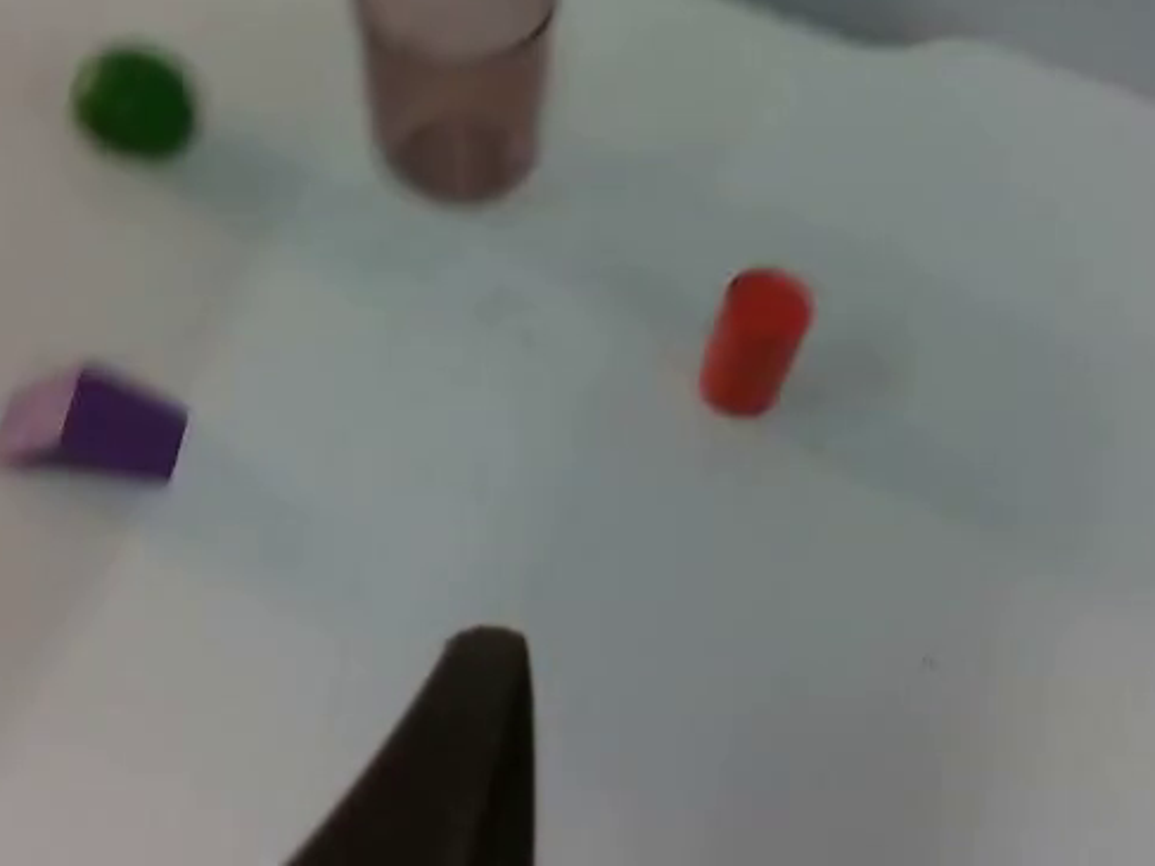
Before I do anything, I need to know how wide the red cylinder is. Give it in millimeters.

26

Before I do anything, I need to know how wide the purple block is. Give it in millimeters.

33

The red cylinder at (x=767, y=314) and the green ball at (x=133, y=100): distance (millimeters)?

227

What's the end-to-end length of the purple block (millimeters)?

55

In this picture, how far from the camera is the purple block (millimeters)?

450

